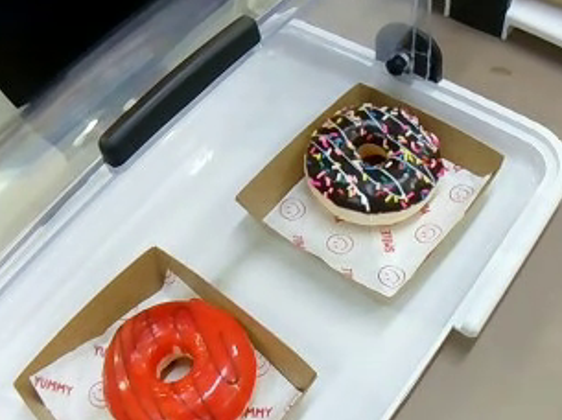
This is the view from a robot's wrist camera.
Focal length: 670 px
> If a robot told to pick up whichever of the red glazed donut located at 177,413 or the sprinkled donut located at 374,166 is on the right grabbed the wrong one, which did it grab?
the red glazed donut
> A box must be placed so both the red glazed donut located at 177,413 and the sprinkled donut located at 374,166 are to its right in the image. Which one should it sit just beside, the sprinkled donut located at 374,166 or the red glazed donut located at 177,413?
the red glazed donut
